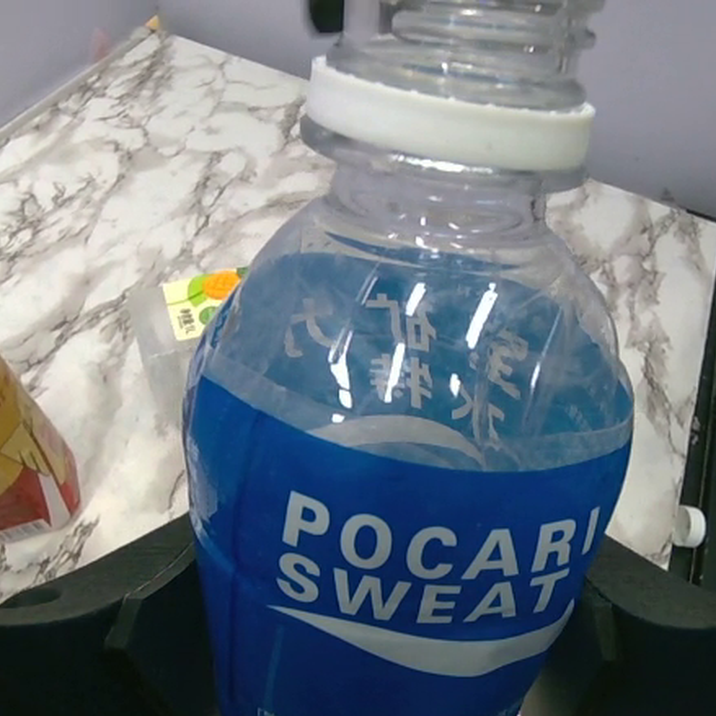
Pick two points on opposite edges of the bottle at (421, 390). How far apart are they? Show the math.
Real span ≈ 5.4 cm
Opposite edges: (186, 393), (629, 388)
Span in pixels = √((629 - 186)² + (393 - 388)²) = 443 px
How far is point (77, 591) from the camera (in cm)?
7.7
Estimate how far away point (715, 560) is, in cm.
46.6
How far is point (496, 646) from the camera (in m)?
0.073
